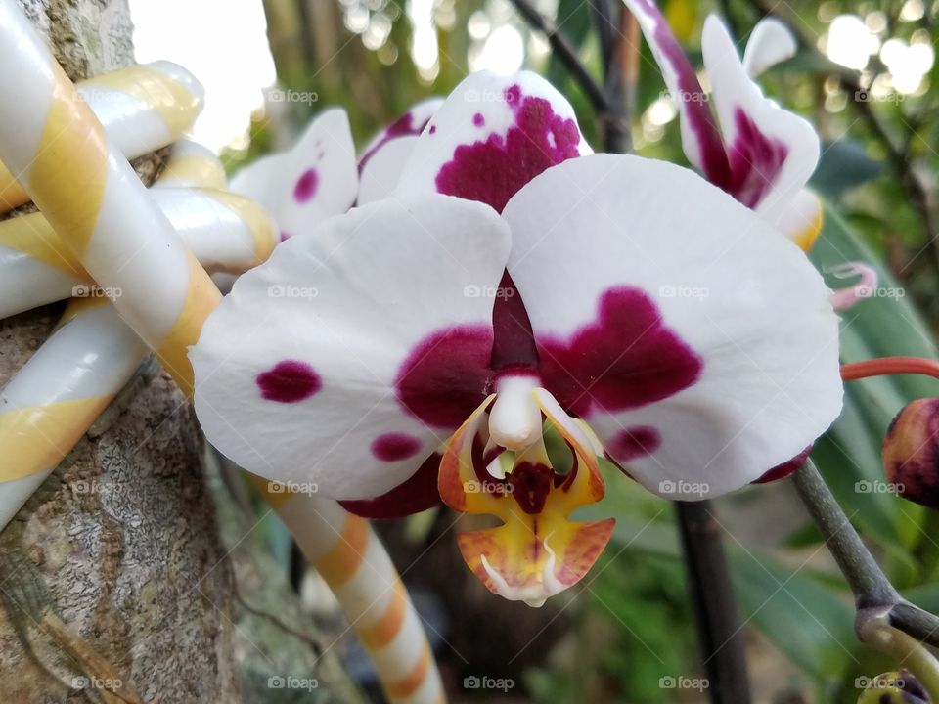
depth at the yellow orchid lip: 6.2 inches
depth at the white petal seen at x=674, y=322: 5.8 inches
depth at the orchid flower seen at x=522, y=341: 6.3 inches
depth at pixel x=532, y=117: 6.3 inches
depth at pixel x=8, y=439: 5.6 inches
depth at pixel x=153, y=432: 6.6 inches
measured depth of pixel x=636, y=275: 5.7 inches
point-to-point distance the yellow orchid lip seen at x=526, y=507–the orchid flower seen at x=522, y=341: 1.0 inches
